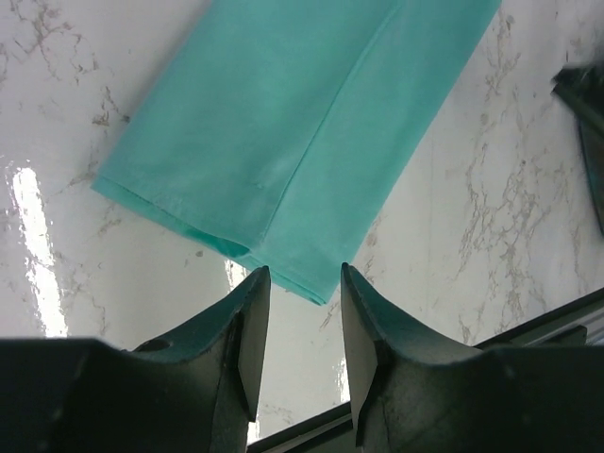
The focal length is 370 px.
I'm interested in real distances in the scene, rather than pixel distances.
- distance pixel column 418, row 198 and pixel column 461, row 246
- 4 in
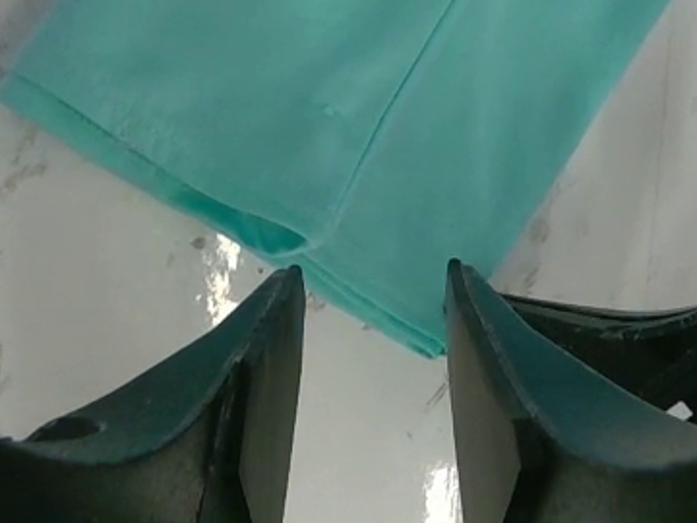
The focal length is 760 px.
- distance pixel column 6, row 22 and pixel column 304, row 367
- 7 in
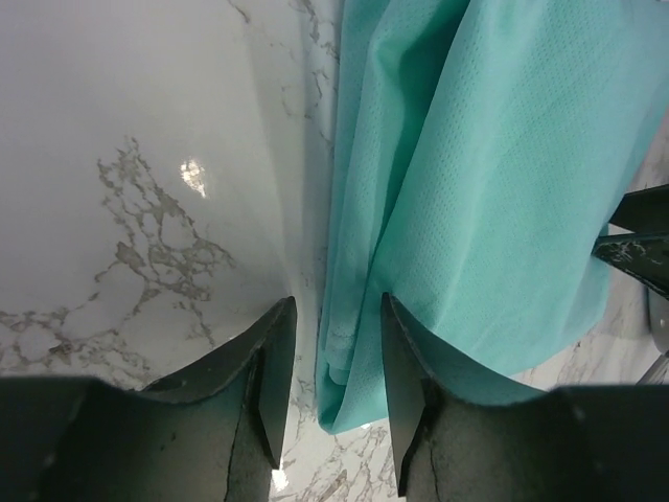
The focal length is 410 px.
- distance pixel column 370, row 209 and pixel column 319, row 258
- 1 in
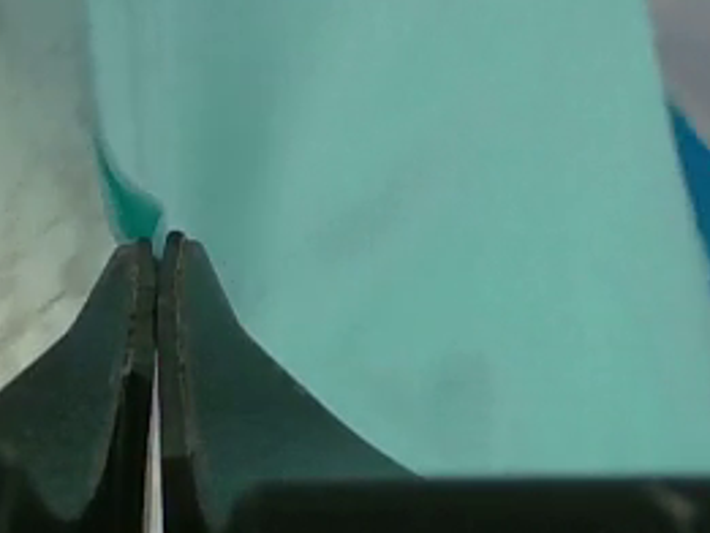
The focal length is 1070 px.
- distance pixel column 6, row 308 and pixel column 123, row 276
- 13 in
